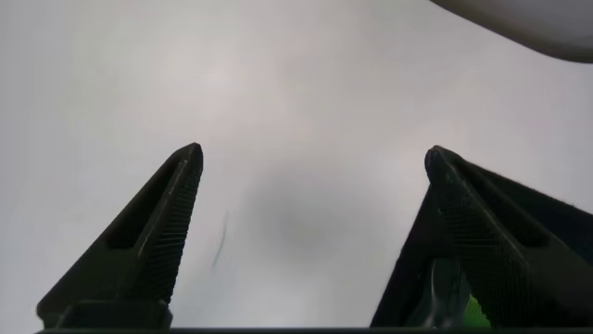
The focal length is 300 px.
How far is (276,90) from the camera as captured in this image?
12.23 inches

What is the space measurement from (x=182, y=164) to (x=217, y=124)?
0.687 ft

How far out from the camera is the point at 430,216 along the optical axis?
350 millimetres

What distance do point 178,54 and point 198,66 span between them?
22 millimetres

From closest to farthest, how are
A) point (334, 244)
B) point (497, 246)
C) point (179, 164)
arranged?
point (497, 246) < point (179, 164) < point (334, 244)

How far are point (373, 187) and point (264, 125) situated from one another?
0.140 metres

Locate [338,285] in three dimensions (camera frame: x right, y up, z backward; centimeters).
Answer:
(5.5, -13.7, -34.3)

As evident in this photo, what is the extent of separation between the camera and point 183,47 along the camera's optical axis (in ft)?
0.963

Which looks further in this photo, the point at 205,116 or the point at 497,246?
the point at 205,116

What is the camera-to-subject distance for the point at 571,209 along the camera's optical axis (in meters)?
0.377

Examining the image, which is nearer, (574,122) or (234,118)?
(234,118)

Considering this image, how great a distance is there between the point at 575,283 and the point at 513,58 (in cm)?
37.1

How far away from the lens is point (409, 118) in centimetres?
33.4

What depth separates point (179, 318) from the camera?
31.9 cm

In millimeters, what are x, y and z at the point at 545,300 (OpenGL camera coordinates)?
(55, -29, -64)

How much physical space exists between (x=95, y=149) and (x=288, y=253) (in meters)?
0.223

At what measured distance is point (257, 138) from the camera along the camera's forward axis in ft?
1.026

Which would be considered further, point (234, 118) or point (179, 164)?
point (234, 118)

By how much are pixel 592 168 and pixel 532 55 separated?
167 millimetres

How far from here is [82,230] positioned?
0.970ft

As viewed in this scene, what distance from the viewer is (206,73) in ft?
0.981

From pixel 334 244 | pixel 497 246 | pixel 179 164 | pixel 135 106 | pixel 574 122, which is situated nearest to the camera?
pixel 497 246

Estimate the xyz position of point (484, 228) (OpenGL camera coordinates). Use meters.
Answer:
(0.055, -0.018, -0.085)
